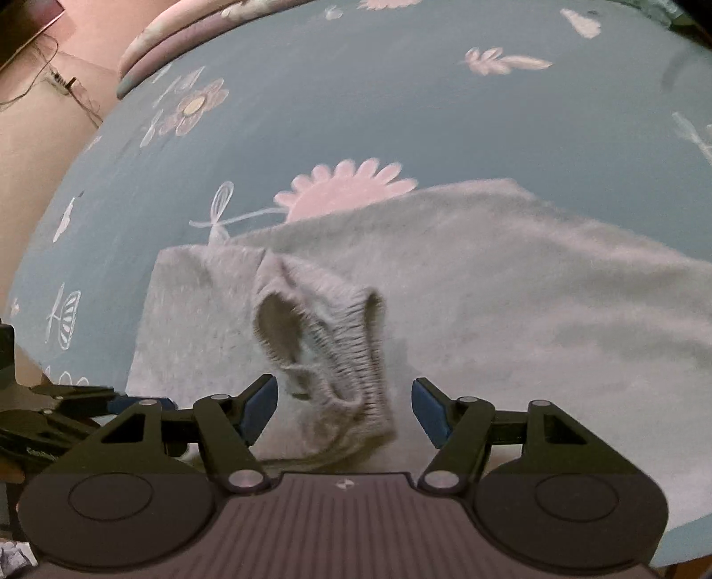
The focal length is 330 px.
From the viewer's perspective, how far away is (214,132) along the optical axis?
1.388 feet

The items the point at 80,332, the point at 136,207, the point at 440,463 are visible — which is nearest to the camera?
the point at 440,463

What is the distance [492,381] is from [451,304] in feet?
0.200

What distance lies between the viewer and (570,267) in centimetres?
20.5

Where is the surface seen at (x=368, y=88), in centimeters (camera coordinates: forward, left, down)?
(35.2, -2.0, -27.8)

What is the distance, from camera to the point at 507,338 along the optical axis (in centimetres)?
20.5

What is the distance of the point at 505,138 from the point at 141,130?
0.730 m

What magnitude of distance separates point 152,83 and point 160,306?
0.939 m

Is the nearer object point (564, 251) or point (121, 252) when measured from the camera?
point (564, 251)

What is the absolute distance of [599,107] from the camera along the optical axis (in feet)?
0.812

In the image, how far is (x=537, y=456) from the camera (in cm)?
6.1

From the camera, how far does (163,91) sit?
25.02 inches

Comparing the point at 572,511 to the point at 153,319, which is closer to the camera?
the point at 572,511

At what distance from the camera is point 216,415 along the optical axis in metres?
0.081

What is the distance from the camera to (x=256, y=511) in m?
0.049

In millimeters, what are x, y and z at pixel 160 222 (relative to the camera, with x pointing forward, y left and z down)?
(377, 256, -113)

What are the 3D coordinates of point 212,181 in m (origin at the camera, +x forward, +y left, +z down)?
(0.370, 0.176, -0.160)

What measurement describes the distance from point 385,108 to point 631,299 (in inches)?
12.43

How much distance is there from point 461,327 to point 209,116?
52.2 cm

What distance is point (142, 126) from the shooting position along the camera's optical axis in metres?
0.570

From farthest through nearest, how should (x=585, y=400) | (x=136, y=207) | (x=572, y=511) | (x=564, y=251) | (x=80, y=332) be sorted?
(x=136, y=207) > (x=80, y=332) > (x=564, y=251) > (x=585, y=400) > (x=572, y=511)

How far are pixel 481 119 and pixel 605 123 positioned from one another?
0.151 m

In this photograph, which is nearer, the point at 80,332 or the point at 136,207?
the point at 80,332
